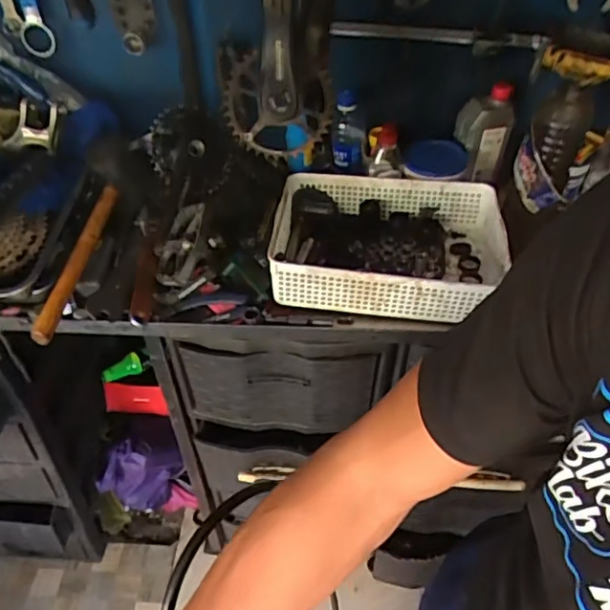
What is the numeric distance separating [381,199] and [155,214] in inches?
14.33

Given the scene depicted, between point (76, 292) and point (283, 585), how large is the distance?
0.58 m

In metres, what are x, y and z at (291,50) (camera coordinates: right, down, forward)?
(-0.016, -0.302, 0.676)

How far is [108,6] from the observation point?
2.927 ft

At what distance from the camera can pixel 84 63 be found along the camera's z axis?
97.1cm

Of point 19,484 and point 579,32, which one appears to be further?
point 19,484

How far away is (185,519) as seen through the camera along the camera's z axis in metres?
1.49

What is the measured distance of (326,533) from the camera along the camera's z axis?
1.317ft

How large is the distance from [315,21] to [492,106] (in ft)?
1.25

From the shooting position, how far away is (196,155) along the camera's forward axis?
0.93 m

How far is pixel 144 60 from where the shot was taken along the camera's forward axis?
0.98 m

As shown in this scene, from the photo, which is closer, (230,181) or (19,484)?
(230,181)

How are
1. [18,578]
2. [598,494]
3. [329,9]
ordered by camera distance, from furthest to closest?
[18,578]
[329,9]
[598,494]

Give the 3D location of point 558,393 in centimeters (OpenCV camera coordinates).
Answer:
(13.2, 4.6, 29.6)

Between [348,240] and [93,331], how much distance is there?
1.342 feet

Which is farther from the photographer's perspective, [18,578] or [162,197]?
[18,578]

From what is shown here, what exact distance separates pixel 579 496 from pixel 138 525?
55.54 inches

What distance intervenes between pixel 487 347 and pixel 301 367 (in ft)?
1.82

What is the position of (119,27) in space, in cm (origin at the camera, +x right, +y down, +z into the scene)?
(-30.2, -45.3, 93.0)

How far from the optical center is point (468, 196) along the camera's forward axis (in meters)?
0.90

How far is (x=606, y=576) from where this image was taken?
253mm

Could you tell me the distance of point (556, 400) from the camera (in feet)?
0.97

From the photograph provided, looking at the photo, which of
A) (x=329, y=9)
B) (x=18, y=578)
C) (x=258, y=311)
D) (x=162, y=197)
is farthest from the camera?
(x=18, y=578)
